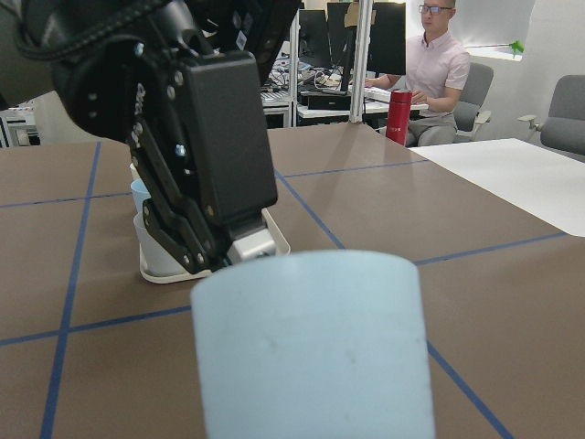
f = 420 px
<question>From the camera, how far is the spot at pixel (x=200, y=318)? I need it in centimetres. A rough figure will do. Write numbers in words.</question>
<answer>sixteen centimetres</answer>
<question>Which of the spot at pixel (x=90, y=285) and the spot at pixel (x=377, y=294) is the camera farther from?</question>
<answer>the spot at pixel (x=90, y=285)</answer>
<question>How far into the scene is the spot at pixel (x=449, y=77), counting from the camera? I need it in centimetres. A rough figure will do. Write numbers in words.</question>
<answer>two hundred thirty centimetres</answer>
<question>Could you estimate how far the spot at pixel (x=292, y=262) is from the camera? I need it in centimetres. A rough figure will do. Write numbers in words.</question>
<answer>fourteen centimetres</answer>
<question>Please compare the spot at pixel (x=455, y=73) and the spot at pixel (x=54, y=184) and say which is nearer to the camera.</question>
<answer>the spot at pixel (x=54, y=184)</answer>
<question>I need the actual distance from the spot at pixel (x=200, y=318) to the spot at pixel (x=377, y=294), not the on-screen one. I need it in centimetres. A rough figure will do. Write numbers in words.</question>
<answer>seven centimetres</answer>
